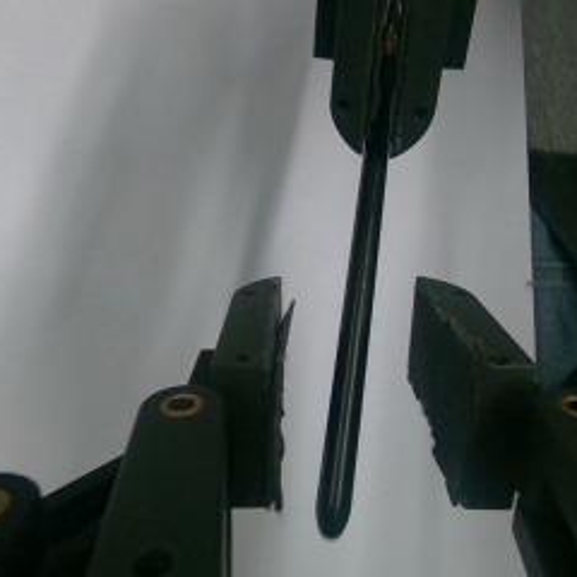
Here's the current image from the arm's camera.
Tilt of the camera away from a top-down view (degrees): 20
